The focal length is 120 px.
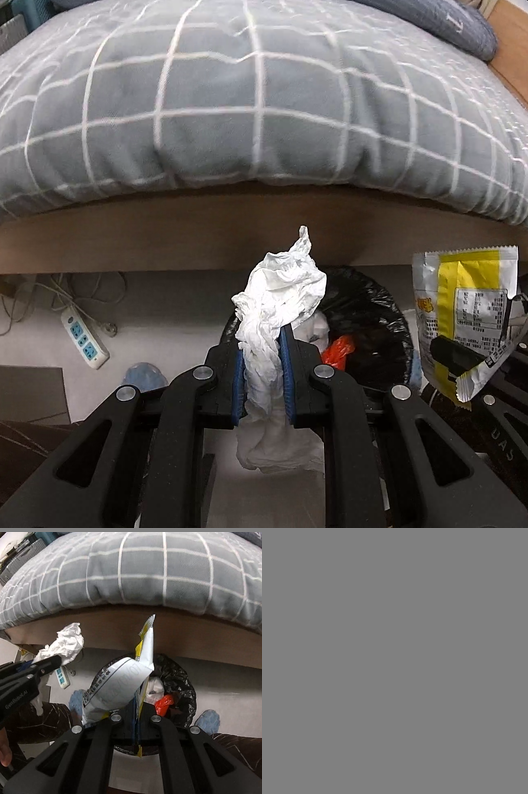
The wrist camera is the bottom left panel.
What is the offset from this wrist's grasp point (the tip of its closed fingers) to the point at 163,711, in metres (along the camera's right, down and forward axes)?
(0.105, 0.127, 0.262)

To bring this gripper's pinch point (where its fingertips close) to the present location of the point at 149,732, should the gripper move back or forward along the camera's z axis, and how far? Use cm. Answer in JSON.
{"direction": "back", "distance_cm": 6.0}

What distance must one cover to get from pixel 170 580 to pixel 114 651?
550mm

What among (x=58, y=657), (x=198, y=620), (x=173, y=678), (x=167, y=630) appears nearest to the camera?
(x=58, y=657)

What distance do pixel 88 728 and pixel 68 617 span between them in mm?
222

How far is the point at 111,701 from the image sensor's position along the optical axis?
0.08 m

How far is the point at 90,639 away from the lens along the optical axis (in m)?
0.32

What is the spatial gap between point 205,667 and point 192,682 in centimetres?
10.5

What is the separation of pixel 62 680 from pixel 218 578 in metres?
0.75

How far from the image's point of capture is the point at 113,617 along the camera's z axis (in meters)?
0.20

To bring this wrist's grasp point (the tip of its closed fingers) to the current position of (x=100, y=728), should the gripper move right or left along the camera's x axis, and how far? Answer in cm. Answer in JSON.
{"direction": "left", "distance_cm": 2.6}

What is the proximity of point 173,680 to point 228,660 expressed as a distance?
0.559 feet

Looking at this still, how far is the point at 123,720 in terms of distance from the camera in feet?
0.26

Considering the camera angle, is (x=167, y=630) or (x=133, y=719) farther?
(x=167, y=630)

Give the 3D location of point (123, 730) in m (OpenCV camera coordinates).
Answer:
(-0.005, 0.043, 0.071)

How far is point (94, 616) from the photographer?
0.21 m

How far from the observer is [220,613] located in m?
0.11

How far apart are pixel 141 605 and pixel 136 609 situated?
0.01 m

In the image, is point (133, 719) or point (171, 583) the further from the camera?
point (171, 583)

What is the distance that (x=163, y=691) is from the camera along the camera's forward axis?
0.44 metres

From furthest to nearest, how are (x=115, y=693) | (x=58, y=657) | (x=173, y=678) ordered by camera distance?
(x=173, y=678) > (x=58, y=657) > (x=115, y=693)

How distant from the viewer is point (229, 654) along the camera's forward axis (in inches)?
9.11

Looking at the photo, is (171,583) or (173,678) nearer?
(171,583)

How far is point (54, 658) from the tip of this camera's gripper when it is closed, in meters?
0.11

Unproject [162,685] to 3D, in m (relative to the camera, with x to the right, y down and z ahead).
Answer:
(0.112, 0.080, 0.435)

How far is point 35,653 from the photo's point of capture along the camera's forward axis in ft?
2.46

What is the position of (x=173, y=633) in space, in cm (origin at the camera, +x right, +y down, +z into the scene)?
(7.8, -5.5, 21.6)
